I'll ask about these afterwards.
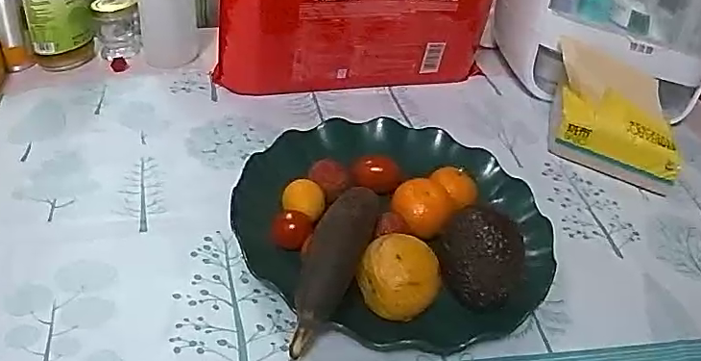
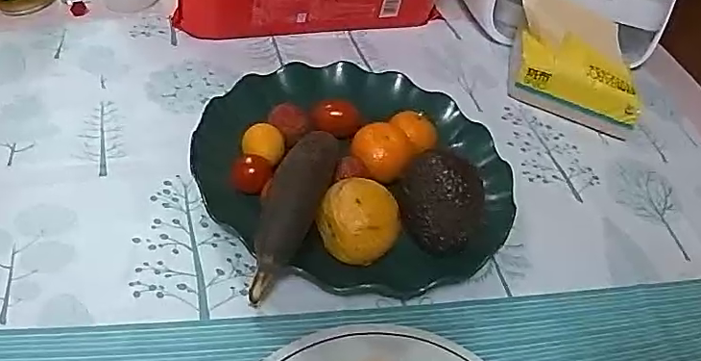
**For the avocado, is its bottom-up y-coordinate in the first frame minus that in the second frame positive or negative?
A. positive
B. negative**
B

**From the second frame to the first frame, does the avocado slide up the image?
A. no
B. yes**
A

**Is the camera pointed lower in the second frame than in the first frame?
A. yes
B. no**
A

